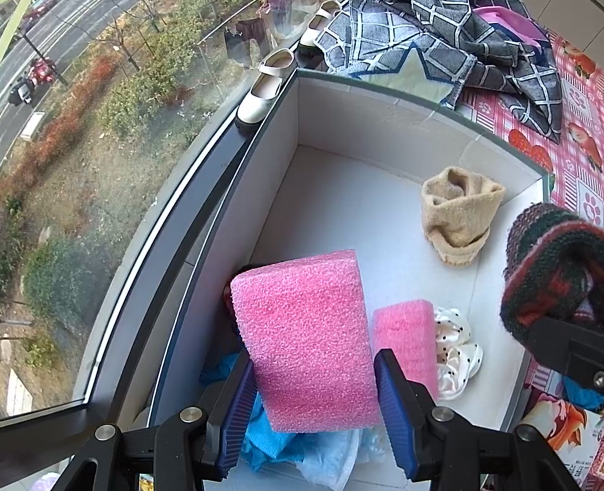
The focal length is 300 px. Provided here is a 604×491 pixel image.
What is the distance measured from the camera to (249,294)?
101 mm

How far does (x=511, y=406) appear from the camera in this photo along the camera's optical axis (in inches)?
5.03

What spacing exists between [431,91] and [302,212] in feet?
0.657

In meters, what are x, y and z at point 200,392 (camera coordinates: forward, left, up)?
(0.194, 0.077, -0.106)

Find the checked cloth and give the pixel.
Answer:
(446, 41)

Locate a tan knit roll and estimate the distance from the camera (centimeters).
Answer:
[460,221], 19.4 centimeters

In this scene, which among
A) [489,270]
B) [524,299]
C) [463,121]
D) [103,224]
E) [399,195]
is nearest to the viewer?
[524,299]

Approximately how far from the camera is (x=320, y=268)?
0.098 m

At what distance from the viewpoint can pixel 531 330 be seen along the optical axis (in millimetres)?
78

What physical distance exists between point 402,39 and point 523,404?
387 millimetres

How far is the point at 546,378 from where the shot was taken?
211 mm

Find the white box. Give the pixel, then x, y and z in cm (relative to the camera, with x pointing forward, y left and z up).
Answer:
(371,109), at (20.3, -5.0, 10.2)

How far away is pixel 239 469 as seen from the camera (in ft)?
0.542

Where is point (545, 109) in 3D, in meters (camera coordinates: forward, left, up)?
(0.256, -0.299, 0.186)

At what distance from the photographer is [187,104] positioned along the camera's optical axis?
888mm

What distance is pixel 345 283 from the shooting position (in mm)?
97

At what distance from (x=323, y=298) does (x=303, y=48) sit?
84.1 cm

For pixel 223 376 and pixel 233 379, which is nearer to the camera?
pixel 233 379

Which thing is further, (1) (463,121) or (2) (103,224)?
(2) (103,224)

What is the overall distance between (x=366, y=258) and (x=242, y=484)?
7.81 inches

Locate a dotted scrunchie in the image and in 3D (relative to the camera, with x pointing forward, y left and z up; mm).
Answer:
(458, 353), at (179, -110, -73)
